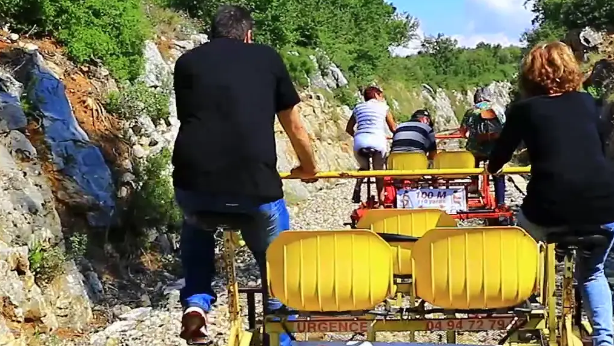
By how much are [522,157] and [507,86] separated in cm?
5115

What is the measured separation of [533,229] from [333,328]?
3.95 feet

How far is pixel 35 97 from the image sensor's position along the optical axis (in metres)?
11.2

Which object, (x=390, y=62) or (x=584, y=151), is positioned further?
(x=390, y=62)

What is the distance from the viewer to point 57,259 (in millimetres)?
9066

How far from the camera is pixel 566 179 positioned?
447 centimetres

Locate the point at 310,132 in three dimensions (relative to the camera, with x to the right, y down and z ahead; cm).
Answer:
(11, -120, 2692)

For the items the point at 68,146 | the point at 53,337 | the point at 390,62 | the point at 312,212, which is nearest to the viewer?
the point at 53,337

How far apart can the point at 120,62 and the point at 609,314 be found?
37.7ft

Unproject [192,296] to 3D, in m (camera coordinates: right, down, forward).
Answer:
(-0.59, 0.65, 4.82)

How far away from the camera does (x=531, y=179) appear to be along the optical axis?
4.69 metres

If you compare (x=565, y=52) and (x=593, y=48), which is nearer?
(x=565, y=52)

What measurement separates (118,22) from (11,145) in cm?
559

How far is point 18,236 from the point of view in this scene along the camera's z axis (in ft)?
29.3

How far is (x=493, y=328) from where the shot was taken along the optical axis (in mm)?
4150

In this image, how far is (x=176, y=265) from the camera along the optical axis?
1197cm

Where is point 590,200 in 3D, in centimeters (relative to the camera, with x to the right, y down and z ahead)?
(143, 14, 444)

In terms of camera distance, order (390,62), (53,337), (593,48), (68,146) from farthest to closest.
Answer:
1. (390,62)
2. (593,48)
3. (68,146)
4. (53,337)

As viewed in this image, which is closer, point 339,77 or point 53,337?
point 53,337

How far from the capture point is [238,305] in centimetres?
464

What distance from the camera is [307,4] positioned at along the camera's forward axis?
34.0 m

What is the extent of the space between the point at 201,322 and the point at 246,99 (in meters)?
1.14

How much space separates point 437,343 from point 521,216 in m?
1.11
